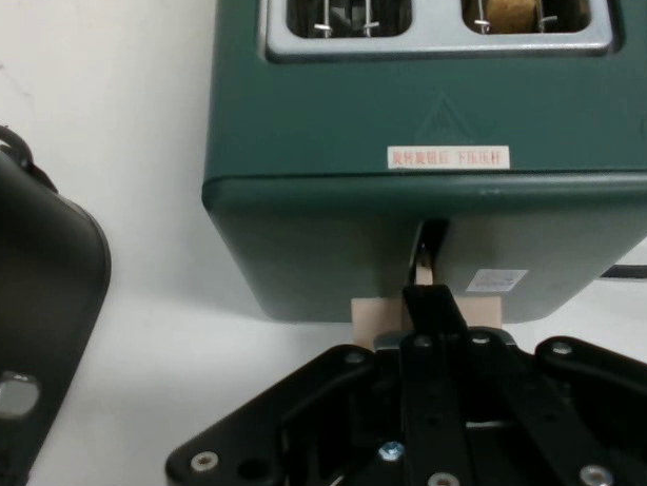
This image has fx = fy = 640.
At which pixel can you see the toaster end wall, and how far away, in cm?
<407, 205>, 16.3 cm
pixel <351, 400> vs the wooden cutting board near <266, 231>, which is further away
no wooden cutting board in view
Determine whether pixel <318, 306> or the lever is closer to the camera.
the lever
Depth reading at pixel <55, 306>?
around 27.5 cm
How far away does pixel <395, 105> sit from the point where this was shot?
around 16.5 cm
